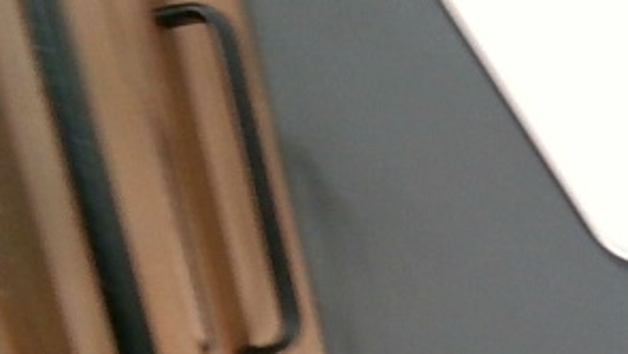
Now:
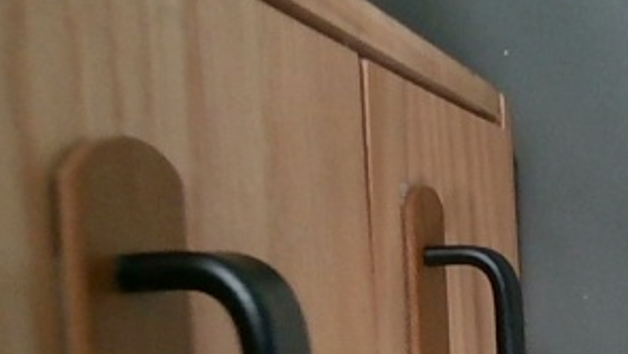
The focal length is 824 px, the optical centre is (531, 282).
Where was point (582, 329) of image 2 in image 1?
[317, 113]
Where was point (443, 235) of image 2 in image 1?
[172, 12]
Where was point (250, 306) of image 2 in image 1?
out of view
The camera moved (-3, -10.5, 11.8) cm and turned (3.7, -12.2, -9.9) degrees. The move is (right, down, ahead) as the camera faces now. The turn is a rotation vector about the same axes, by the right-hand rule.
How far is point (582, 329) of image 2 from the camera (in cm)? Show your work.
In image 1: (317, 113)
Lens distortion: small
Corrected for the turn = (317, 113) rotated by (-3.7, 12.2, 9.9) degrees = (524, 154)
Shift in y = 154 − 329 = -175 px
Pixels from centre = 154 − 282 = -128 px
Depth = (focal length × move down − pixels from centre × move ahead) / shift = (824 × (-10.5) − (-128) × 11.8) / (-175) = (-8652 − (-1510.4)) / (-175) = -7141.6 / (-175) = 40.8 cm
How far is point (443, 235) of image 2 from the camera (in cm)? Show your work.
In image 1: (172, 12)
Lens distortion: small
Corrected for the turn = (172, 12) rotated by (-3.7, 12.2, 9.9) degrees = (412, 45)
Shift in y = 45 − 235 = -190 px
Pixels from centre = 45 − 282 = -237 px
Depth = (focal length × move down − pixels from centre × move ahead) / shift = (824 × (-10.5) − (-237) × 11.8) / (-190) = (-8652 − (-2796.6)) / (-190) = -5855.4 / (-190) = 30.8 cm
